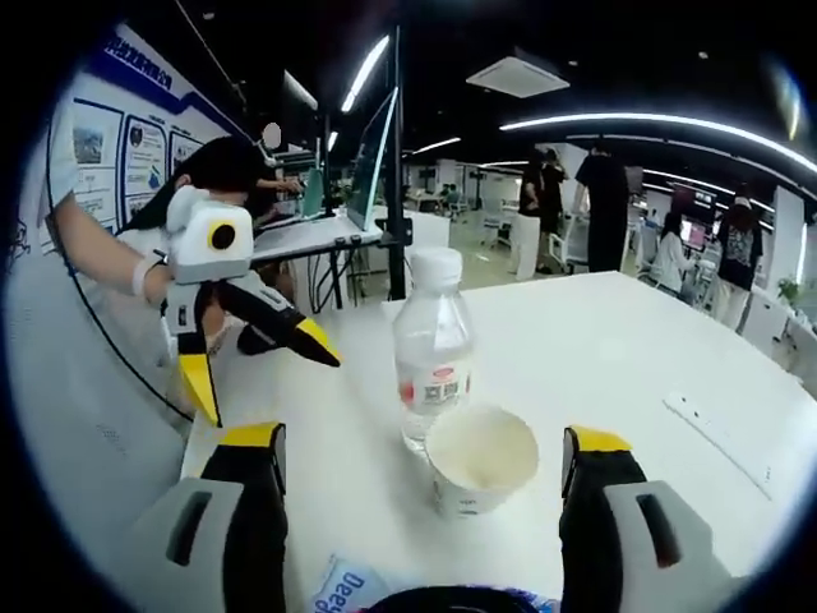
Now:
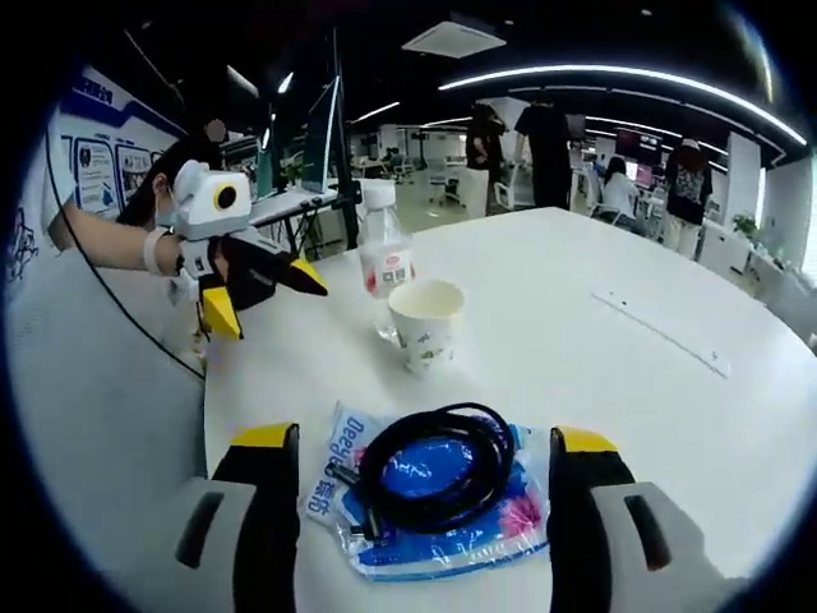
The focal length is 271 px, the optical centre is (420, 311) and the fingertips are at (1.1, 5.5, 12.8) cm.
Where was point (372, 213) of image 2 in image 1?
[422, 294]
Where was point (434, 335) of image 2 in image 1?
[483, 501]
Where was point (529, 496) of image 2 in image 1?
out of view
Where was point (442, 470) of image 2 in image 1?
out of view
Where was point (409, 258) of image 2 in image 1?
[467, 369]
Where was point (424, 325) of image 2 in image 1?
[471, 493]
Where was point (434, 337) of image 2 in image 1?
[483, 503]
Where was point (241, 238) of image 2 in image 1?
[240, 285]
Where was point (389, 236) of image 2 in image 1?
[443, 336]
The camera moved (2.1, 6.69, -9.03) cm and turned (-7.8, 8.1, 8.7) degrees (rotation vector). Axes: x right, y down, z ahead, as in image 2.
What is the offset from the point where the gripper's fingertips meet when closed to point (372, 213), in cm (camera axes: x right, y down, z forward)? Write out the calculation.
Match in image 1: (422, 294)
Lens distortion: too large to triangulate
Depth by eye ≈ 26.2 cm
Right of the camera ≈ -5.0 cm
Down from the camera ≈ -10.1 cm
From the fingertips = (right, down, depth) - fingertips = (-5.0, -10.1, 26.2) - (1.1, 5.5, 12.8) = (-6.1, -15.6, 13.4) cm
If I closed now, would that point be between the fingertips? no
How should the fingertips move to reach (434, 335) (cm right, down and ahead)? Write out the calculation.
Match in image 1: (483, 501)
Lens distortion: too large to triangulate
Depth by eye ≈ 23.6 cm
Right of the camera = (x - centre x) × depth / focal length = (434 - 420) × 23.6 / 271 = 1.2 cm
Down from the camera = (y - centre y) × depth / focal length = (335 - 311) × 23.6 / 271 = 2.1 cm
From the fingertips = (right, down, depth) - fingertips = (1.2, 2.1, 23.6) - (1.1, 5.5, 12.8) = (0.1, -3.4, 10.8) cm
If I closed now, would that point be between the fingertips? no
